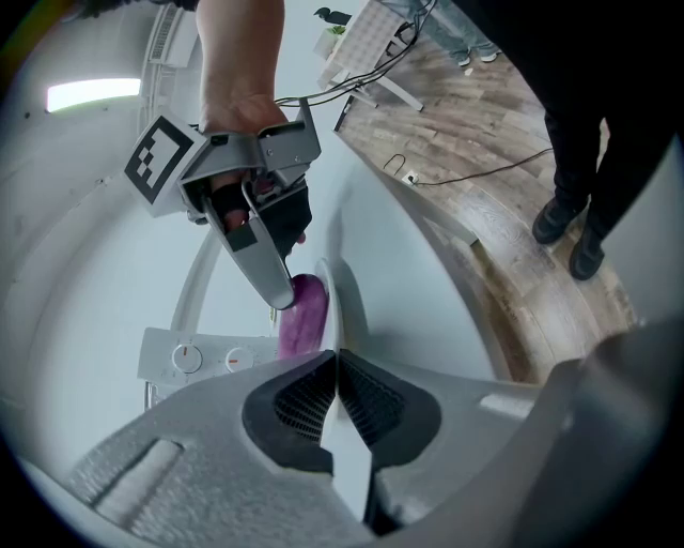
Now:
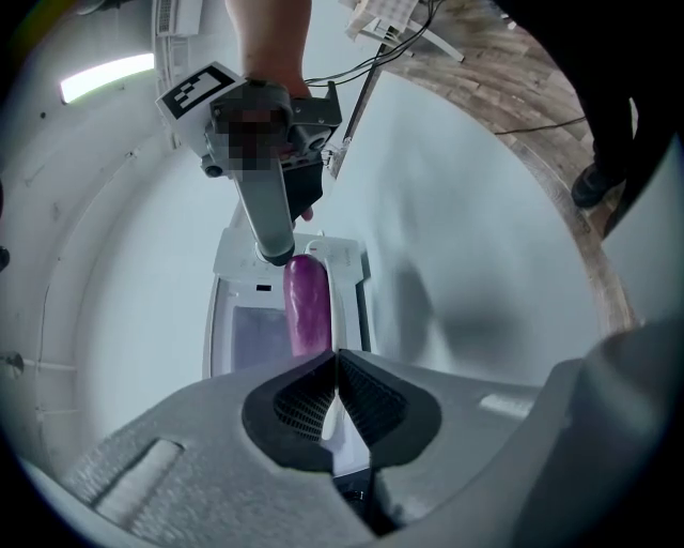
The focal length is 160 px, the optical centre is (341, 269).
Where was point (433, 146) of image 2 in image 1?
[361, 258]
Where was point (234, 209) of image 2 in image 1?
[196, 257]
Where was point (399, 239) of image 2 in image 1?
hidden
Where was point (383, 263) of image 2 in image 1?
hidden
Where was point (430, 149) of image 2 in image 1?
[357, 262]
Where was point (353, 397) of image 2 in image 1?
on the gripper
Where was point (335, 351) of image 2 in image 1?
on the gripper
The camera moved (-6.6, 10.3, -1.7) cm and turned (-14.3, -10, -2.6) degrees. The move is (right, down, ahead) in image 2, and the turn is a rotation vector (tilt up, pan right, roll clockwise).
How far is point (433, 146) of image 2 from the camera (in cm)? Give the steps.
Match in image 1: (361, 258)
Lens distortion: too large to triangulate
Depth: about 14.8 cm
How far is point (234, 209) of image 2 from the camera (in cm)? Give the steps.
Match in image 1: (196, 257)
Lens distortion: too large to triangulate
Depth: about 137.5 cm
